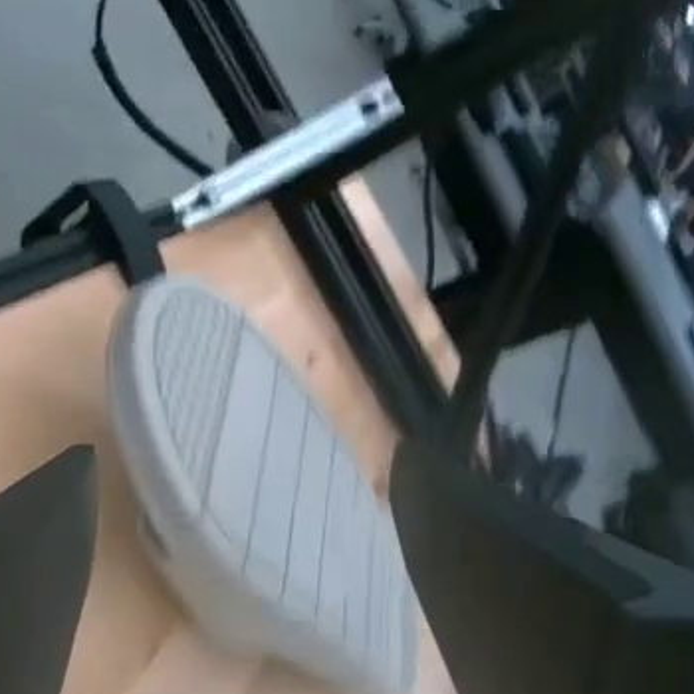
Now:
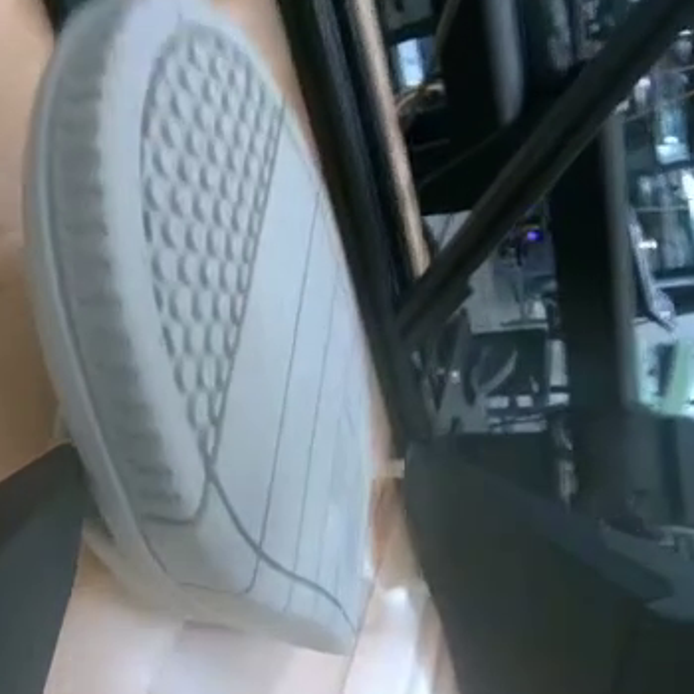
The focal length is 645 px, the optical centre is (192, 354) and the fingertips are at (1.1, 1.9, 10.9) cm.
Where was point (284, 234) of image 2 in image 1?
[252, 386]
